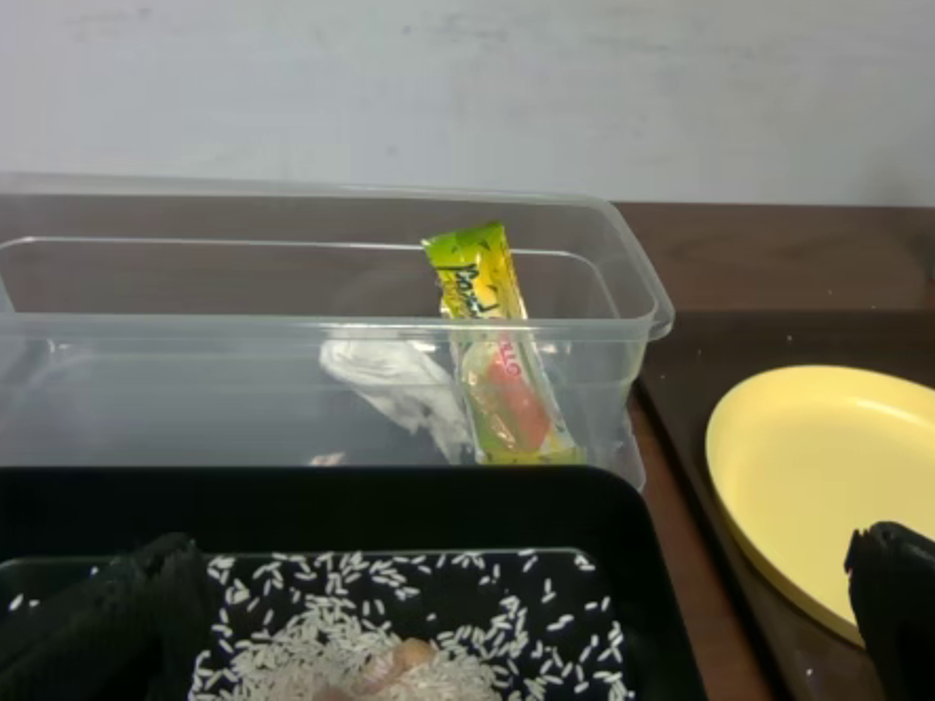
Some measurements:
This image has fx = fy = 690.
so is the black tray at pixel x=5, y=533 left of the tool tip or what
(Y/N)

Y.

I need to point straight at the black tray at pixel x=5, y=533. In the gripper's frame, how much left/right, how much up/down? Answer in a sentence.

It's 19.7 centimetres to the left and 11.3 centimetres down in the gripper's frame.

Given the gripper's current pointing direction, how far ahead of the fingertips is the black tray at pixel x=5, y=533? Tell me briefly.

That'd be 12.5 centimetres.

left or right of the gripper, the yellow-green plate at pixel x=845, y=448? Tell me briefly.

The yellow-green plate at pixel x=845, y=448? right.

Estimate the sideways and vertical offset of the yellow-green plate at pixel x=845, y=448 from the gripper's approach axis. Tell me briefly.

Shift 17.1 centimetres to the right and 14.9 centimetres down.

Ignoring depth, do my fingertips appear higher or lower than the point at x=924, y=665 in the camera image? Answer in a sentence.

In the camera image, the fingertips appear higher than the point at x=924, y=665.

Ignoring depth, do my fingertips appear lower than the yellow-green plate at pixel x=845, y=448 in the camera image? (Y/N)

Y.

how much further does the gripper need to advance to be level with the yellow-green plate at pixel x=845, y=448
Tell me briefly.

Around 22.7 centimetres to go.

